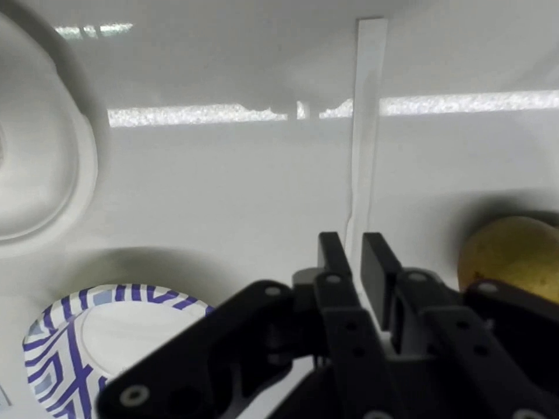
In three-dimensional space, how far apart are the straw at <365, 139> and the point at <481, 87>? Approximately 67 mm.
In three-dimensional space, how far apart are the point at <210, 100> and the point at <365, 224>? Approximately 124 mm.
In three-dimensional space, how far apart are the point at <86, 129> and the point at <56, 315>? Approximately 115 mm.
In three-dimensional space, how far apart are the point at <41, 286> and the point at <55, 326>? Approximately 42 mm.
please estimate depth for the straw at <365, 139> Approximately 247 mm.
the depth at the point at <55, 326>? Approximately 260 mm.
Estimate the distance from the camera to the point at <481, 87>. Approximately 235 mm.
Tell me how far into the scene the point at <210, 100> sits, measured from the camera. Approximately 233 mm.
